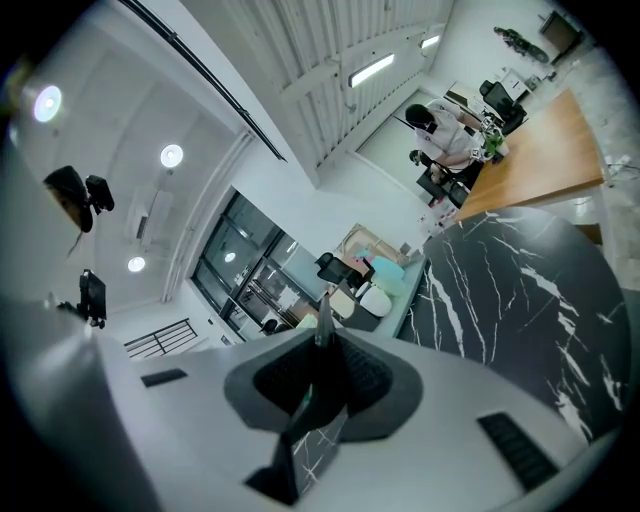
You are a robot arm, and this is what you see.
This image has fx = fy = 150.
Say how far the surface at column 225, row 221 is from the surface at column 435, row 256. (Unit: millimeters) 5064
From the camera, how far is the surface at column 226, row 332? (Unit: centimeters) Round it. 369
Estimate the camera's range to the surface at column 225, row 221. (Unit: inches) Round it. 160
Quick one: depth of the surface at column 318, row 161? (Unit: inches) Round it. 120
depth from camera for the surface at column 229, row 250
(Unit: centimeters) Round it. 408
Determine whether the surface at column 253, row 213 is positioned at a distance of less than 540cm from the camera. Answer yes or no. yes
